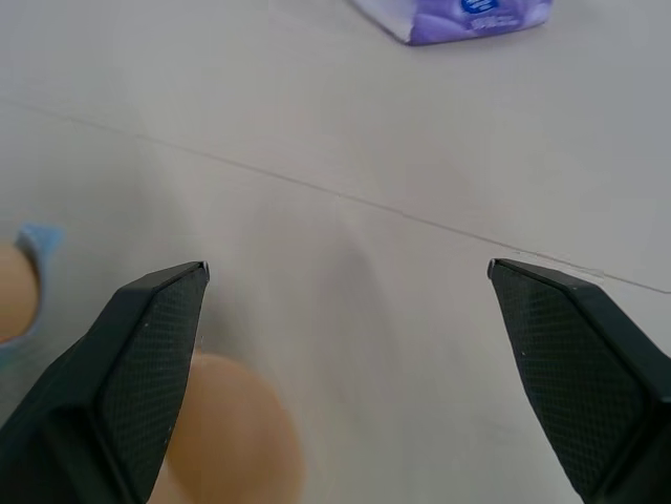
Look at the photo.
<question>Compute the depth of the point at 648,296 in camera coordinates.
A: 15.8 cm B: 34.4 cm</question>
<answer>A</answer>
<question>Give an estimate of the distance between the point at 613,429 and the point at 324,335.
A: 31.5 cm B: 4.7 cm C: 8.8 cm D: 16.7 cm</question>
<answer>C</answer>
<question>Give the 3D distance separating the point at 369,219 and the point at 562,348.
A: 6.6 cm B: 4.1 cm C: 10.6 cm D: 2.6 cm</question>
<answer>C</answer>
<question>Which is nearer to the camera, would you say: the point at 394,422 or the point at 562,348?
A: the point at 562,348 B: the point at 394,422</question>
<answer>A</answer>
